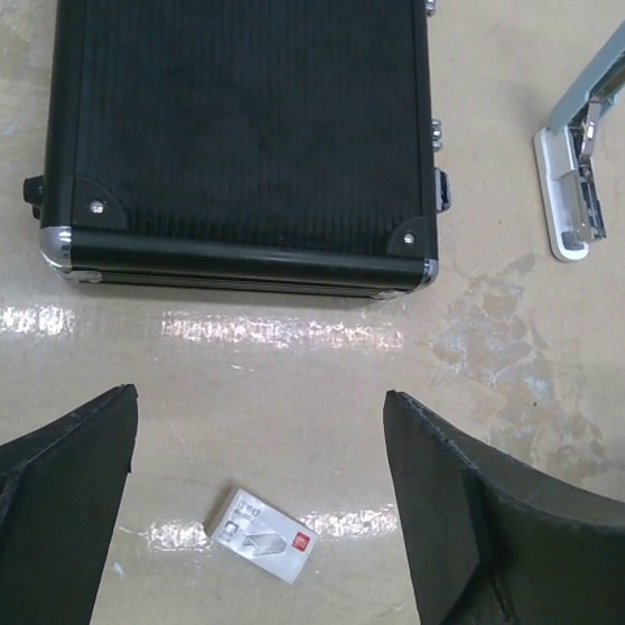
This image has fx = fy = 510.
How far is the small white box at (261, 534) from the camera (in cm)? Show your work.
True size ≈ 5.5 cm
Opposite edges: (220, 511), (306, 560)
Size in pixels = sqrt((306 - 220)^2 + (560 - 511)^2) = 99 px
Depth = focal length * true size / size in pixels = 510 * 5.5 / 99 = 28.3 cm
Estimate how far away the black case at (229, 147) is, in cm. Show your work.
True size ≈ 20.1 cm
Opposite edges: (47, 147), (432, 147)
Size in pixels = 432 - 47 = 385 px
Depth = focal length * true size / size in pixels = 510 * 20.1 / 385 = 26.6 cm
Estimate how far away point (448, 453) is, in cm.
9.5
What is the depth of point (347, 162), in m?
0.27
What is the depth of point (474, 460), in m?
0.09
